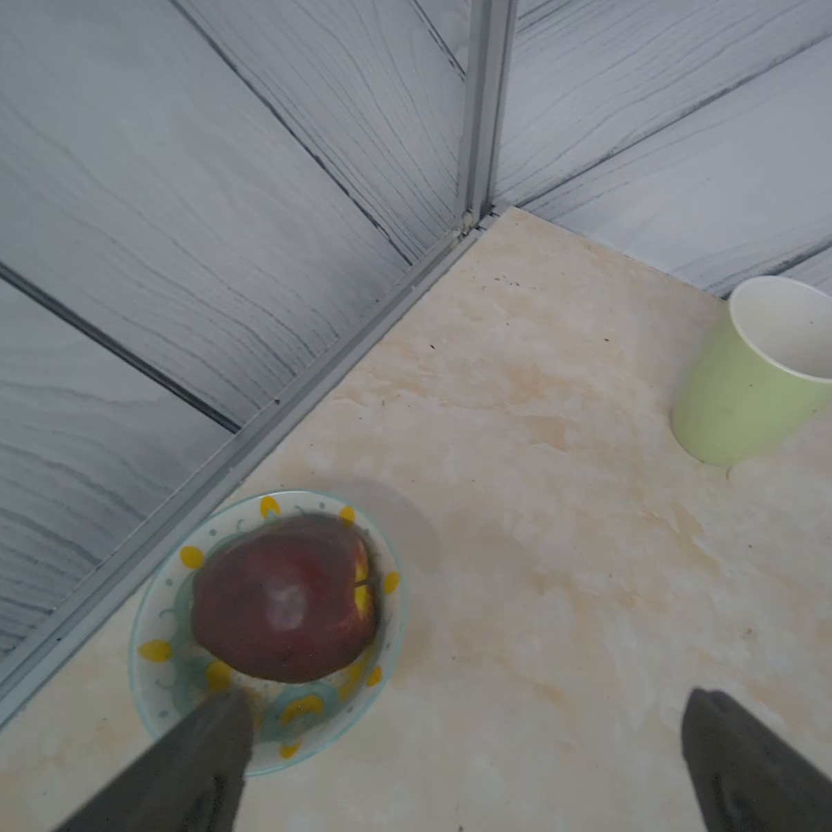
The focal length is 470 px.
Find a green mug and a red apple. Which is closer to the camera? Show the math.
Green mug: pixel (760, 375), depth ≈ 25.1 cm
Red apple: pixel (282, 598), depth ≈ 19.4 cm
Depths: 19.4 < 25.1
Closer to the camera: red apple
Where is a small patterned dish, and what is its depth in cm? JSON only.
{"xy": [161, 691], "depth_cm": 19.7}
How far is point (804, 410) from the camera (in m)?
0.261
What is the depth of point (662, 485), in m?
0.318
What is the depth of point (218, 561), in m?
0.205
